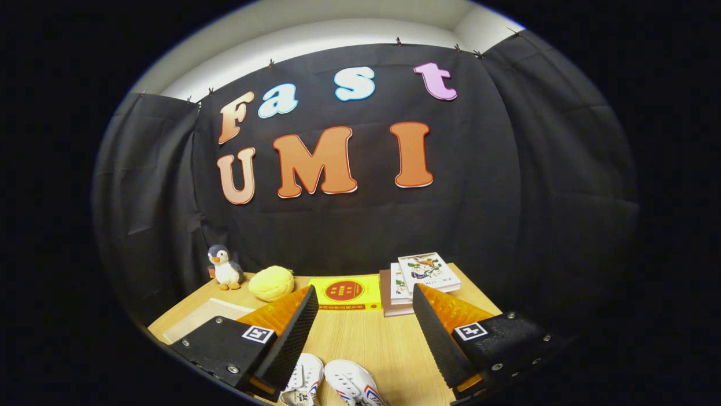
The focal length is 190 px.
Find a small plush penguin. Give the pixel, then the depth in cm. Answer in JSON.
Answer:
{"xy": [224, 268], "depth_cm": 59.8}

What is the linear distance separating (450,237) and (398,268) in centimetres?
31.6

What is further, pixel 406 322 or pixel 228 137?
pixel 228 137

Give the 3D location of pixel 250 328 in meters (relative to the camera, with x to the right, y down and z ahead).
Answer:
(-0.056, 0.071, 0.062)

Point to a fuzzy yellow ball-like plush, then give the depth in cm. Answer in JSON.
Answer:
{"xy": [271, 283], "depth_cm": 52.1}

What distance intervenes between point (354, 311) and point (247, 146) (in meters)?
0.956

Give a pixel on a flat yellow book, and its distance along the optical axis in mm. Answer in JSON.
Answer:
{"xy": [345, 292], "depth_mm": 529}

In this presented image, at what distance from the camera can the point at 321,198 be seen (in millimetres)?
795

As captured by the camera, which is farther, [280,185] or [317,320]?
[280,185]

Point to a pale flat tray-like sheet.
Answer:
(204,316)

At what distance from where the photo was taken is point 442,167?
726mm

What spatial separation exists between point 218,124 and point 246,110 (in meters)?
0.243

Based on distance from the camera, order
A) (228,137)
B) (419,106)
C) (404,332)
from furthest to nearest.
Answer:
(228,137) → (419,106) → (404,332)

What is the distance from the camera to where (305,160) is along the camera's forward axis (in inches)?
30.61

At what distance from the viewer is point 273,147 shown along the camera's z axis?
788 millimetres

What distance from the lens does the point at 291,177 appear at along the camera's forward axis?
2.609 ft

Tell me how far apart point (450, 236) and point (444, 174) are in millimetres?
313

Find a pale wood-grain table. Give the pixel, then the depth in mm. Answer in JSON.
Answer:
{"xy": [363, 341], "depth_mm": 338}

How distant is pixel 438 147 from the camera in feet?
2.354

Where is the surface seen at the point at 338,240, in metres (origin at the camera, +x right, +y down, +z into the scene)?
(-0.097, 0.190, 0.811)

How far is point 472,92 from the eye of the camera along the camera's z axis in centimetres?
65.1

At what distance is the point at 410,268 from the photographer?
21.64 inches
